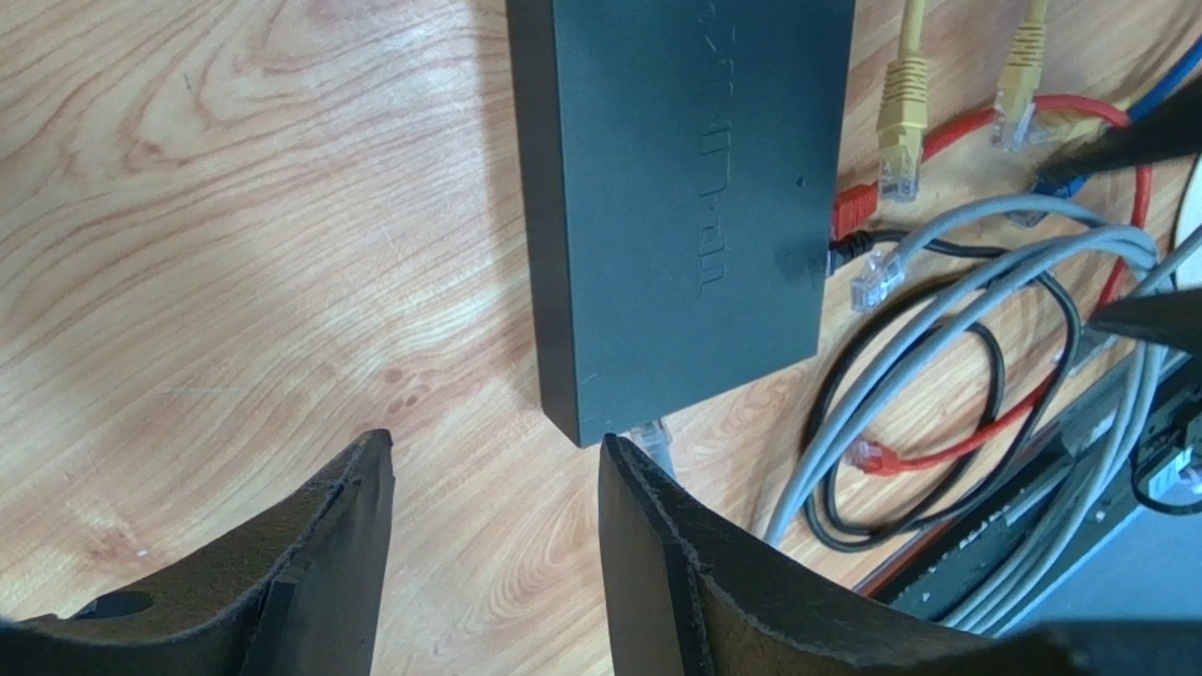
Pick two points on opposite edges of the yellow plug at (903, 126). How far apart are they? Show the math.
Physical size ≈ 4.5 cm
Edge pixels: (903, 57), (903, 201)
Size in pixels = 201 - 57 = 144 px
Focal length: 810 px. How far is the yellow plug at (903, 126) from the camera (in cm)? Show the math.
Distance = focal length × physical size / size in pixels = 810 × 4.5 / 144 = 25.3 cm
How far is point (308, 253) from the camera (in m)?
0.216
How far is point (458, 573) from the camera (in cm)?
29.2
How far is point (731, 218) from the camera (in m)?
0.244
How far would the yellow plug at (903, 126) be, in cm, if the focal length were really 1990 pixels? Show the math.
Distance = focal length × physical size / size in pixels = 1990 × 4.5 / 144 = 62.2 cm
